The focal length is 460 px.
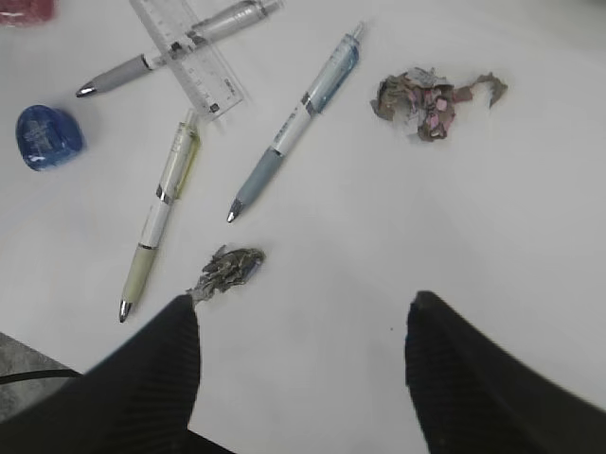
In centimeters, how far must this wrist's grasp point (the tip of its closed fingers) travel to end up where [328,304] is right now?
18.1

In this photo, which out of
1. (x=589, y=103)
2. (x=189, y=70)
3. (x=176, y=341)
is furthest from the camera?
(x=189, y=70)

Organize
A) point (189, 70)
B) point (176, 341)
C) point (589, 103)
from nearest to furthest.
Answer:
point (176, 341), point (589, 103), point (189, 70)

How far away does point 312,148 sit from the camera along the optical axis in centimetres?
29.7

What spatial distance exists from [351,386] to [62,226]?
22.5 centimetres

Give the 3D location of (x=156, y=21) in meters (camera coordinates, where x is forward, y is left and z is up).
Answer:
(0.306, 0.097, 0.123)

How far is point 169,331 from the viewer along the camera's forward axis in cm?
9.6

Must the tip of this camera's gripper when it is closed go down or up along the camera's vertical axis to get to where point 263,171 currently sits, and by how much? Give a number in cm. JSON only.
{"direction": "up", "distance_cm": 4.9}

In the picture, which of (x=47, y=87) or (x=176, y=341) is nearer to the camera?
(x=176, y=341)

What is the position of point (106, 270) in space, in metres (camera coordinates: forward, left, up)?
(0.321, 0.137, -0.042)

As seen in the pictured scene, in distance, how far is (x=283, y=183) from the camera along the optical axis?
300 mm

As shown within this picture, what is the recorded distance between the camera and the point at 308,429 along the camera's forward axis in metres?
0.303

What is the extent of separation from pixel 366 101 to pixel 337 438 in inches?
8.49

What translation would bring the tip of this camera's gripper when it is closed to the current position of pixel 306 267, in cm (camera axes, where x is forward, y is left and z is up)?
(17.8, -0.2, -1.2)

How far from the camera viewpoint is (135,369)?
8.2 centimetres

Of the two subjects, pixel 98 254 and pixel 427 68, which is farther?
pixel 98 254

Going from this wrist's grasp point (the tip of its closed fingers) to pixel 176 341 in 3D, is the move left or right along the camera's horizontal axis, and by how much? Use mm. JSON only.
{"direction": "left", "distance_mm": 26}

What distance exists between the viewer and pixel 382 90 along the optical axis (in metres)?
0.280

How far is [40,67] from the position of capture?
328 millimetres

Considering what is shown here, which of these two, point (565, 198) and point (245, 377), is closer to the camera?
point (565, 198)

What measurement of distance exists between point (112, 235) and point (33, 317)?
0.280 ft

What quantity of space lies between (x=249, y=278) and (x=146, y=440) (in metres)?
0.223

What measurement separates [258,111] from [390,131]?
86 mm

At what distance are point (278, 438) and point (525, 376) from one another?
26.3 cm

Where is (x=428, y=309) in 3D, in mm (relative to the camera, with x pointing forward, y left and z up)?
(106, -28, -23)

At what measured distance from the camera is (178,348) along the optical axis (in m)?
0.100

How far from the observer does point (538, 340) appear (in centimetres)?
27.7
